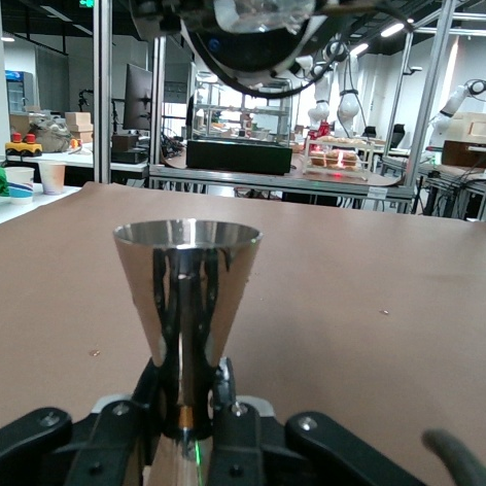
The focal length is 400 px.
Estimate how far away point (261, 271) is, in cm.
64.5
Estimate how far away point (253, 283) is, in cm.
59.6
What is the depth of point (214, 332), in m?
0.122
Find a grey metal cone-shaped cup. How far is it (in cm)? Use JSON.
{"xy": [186, 267], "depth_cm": 10.9}
